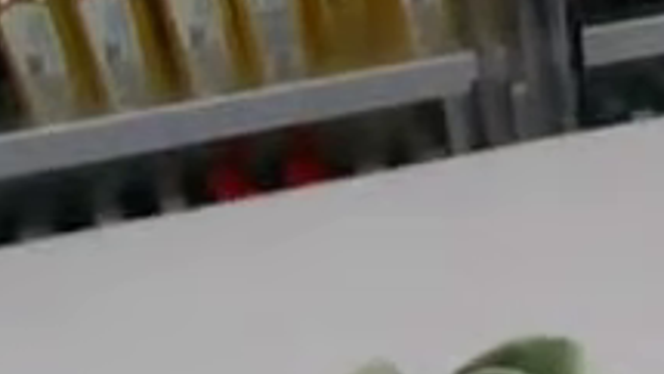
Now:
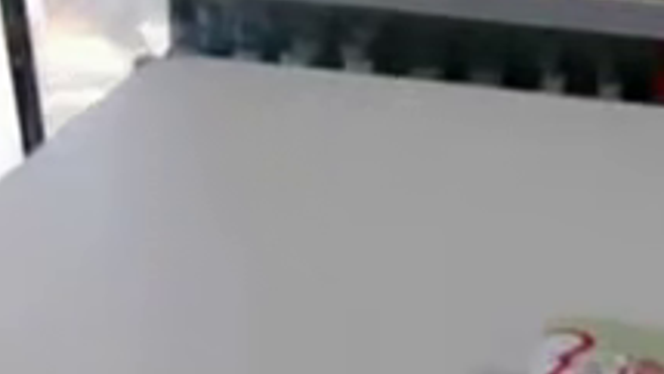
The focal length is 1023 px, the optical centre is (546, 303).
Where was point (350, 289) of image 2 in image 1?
out of view
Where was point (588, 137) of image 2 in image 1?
out of view
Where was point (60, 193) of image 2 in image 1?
out of view
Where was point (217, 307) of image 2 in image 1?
out of view
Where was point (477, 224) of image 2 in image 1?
out of view
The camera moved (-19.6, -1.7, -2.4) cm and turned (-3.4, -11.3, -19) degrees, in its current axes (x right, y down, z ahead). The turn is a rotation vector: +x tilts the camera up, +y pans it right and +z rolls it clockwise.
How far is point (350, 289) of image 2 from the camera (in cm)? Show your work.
In image 1: out of view, so can't triangulate
Depth by eye ≈ 35.3 cm
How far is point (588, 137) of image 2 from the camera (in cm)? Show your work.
In image 1: out of view, so can't triangulate
Depth by eye ≈ 48.7 cm
